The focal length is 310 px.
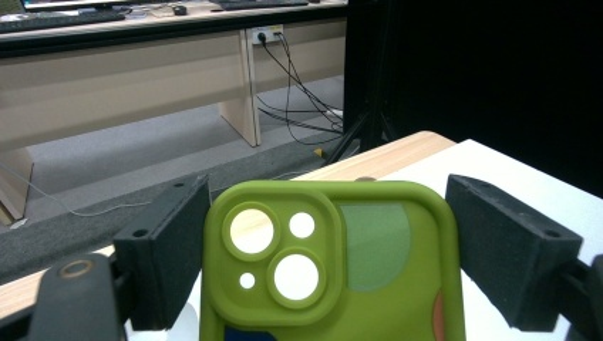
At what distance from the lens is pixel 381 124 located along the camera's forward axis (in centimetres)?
152.6

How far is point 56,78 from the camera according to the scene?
1.194 meters

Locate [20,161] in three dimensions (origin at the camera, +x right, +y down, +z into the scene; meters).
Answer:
(-1.438, -0.051, 1.569)

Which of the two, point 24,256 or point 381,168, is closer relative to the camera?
point 381,168

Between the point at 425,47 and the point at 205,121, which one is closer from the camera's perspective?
the point at 425,47

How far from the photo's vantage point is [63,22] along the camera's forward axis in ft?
4.029

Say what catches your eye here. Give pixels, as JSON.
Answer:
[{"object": "phone case", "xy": [334, 277]}]

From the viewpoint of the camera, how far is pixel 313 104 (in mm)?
2213

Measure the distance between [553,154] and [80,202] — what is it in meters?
1.904

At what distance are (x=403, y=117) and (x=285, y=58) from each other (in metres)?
0.679

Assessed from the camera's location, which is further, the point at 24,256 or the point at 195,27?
the point at 24,256

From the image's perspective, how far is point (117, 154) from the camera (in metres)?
1.821

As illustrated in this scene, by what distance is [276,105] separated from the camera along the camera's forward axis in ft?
7.446

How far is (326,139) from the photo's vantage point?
1.881 meters

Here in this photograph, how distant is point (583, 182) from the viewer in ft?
2.828

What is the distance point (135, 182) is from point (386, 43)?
1.388 m

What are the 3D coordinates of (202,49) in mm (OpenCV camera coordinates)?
(-464, -574, 1446)

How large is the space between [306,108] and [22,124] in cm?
155.4
